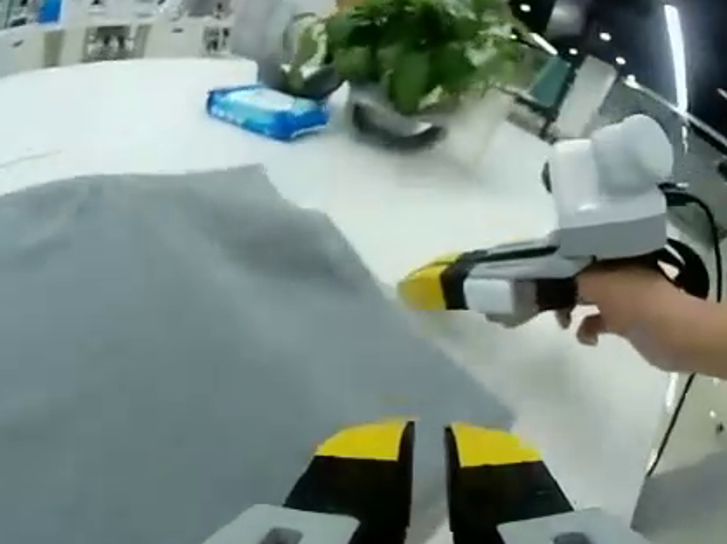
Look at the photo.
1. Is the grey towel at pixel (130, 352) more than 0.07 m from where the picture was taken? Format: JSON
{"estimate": true}
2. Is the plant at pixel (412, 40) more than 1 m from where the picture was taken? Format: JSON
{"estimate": false}
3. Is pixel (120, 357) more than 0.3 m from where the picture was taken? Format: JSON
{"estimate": false}
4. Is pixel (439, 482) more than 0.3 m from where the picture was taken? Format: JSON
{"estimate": false}
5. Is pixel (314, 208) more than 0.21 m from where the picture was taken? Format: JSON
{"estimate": true}
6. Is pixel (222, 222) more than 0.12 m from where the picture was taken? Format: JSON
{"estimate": true}
